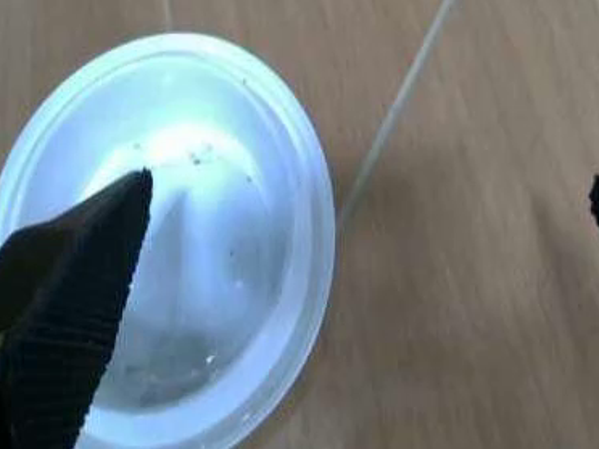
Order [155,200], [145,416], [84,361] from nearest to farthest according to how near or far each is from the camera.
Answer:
[84,361]
[145,416]
[155,200]

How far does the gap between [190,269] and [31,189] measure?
0.048 m

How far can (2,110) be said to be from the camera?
0.622 ft

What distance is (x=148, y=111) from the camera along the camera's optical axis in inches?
6.74

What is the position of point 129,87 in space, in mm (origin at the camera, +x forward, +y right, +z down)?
(165, -54, -32)

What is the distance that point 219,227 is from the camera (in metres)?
0.163

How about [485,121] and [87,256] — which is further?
[485,121]

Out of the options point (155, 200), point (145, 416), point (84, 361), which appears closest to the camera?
point (84, 361)

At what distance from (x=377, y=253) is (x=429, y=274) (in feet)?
0.055

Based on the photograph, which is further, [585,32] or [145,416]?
[585,32]

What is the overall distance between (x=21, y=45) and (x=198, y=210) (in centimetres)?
9.1

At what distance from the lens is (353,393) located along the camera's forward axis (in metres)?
0.156

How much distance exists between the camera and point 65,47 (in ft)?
0.637

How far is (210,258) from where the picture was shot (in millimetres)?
161

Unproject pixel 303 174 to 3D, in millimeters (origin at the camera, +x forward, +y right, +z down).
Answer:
(151, 1, -11)

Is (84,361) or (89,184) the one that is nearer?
(84,361)

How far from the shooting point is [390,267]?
0.165m

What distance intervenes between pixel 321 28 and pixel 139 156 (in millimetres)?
72

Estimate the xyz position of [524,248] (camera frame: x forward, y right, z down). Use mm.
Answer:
(162, 71, 6)

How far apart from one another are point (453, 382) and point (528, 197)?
52 mm

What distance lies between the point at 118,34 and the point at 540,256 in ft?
0.522

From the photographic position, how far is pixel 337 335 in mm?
161

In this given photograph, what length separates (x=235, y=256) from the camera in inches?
6.32
